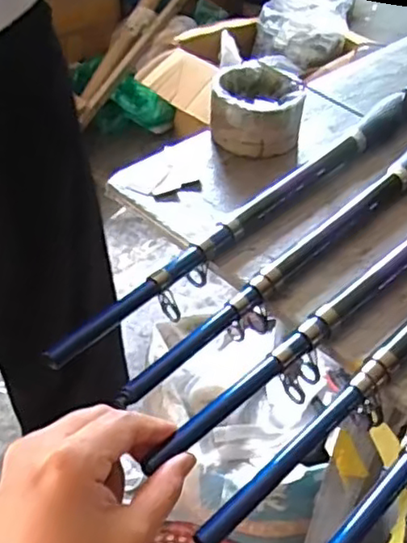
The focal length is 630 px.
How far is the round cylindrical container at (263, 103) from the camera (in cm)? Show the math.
Endpoints: (255, 60), (255, 158)
Real size ≈ 8.9 cm
Size in the image = 158 - 60 = 98 px
Depth = focal length × real size / size in the image = 630 × 8.9 / 98 = 57.2 cm
